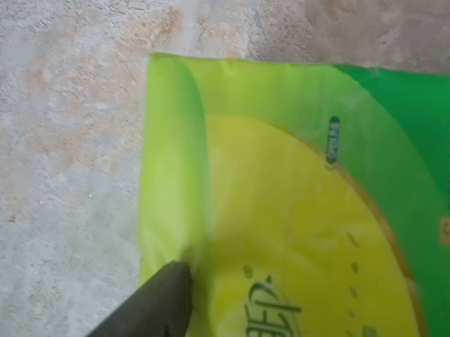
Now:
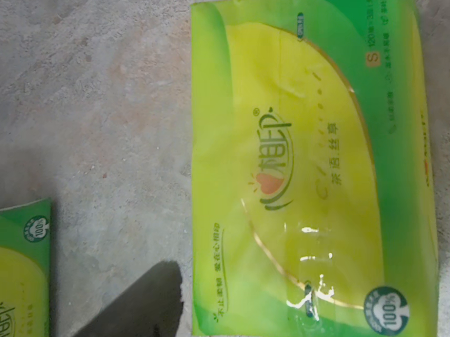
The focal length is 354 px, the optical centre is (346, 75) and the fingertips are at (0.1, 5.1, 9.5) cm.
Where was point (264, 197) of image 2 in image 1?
out of view
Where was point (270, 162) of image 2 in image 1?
out of view
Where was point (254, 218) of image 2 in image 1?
out of view
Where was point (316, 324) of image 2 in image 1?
out of view
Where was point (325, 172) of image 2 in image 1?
out of view
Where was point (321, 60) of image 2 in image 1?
[364, 214]
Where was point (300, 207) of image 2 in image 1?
out of view
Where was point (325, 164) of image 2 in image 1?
out of view
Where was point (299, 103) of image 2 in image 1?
[318, 278]
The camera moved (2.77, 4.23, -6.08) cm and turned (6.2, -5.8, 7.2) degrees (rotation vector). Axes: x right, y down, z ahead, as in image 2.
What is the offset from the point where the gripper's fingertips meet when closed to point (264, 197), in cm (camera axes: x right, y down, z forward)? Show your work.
In image 1: out of view, so can't triangulate
Depth by eye ~ 14.0 cm
Right of the camera ~ -3.2 cm
Down from the camera ~ 4.5 cm
Offset = (right, down, depth) - fingertips = (-3.2, 4.5, 14.0) - (0.1, 5.1, 9.5) = (-3.3, -0.6, 4.5) cm
Is that point where the fingertips would close? no
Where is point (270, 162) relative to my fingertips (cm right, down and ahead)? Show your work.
In image 1: out of view, so can't triangulate
Depth by eye ~ 14.1 cm
Right of the camera ~ -3.0 cm
Down from the camera ~ 3.2 cm
Offset = (right, down, depth) - fingertips = (-3.0, 3.2, 14.1) - (0.1, 5.1, 9.5) = (-3.1, -1.9, 4.6) cm
Is that point where the fingertips would close? no
